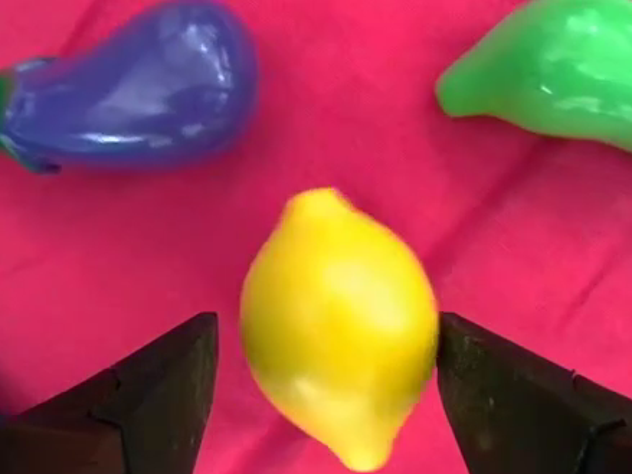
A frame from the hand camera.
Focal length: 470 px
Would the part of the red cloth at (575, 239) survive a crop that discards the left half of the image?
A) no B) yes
B)

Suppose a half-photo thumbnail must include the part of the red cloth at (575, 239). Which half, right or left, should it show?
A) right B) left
A)

